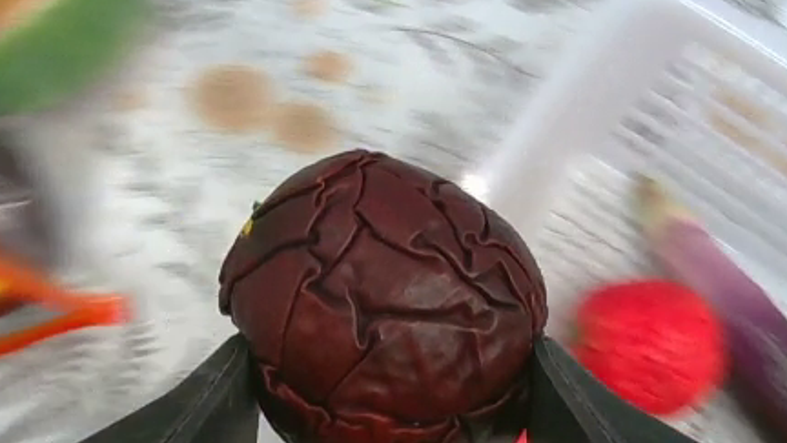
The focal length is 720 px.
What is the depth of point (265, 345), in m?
0.127
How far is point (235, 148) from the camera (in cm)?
36.9
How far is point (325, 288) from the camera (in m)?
0.124
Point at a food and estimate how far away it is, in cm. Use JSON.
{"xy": [385, 298], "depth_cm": 12.4}
